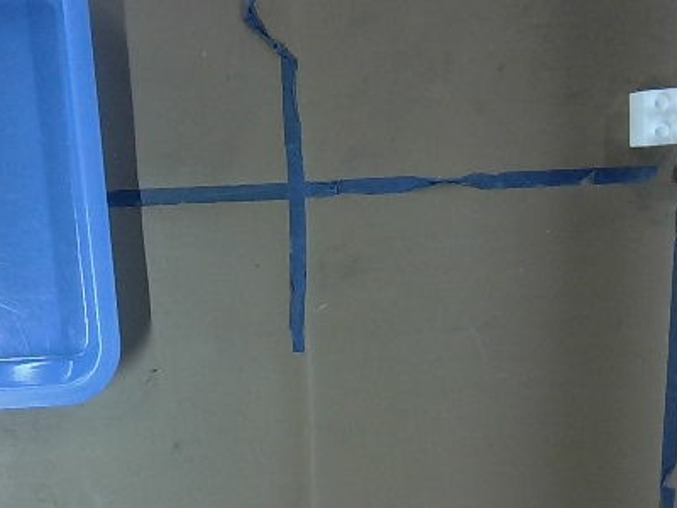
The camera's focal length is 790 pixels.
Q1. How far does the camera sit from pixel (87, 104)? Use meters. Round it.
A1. 0.44

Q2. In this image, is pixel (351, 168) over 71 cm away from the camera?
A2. no

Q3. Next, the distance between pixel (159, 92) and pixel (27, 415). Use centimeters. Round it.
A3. 22

